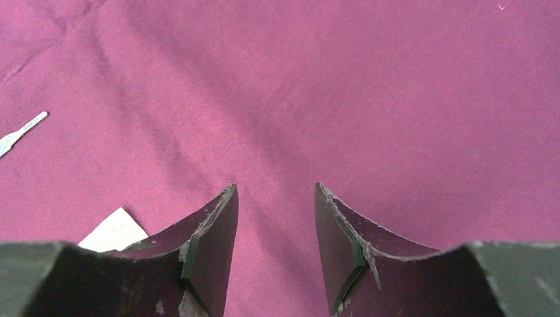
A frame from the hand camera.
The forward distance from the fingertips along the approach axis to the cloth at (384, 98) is 8.7 centimeters.
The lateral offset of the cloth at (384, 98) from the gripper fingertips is 8.0 centimeters right.
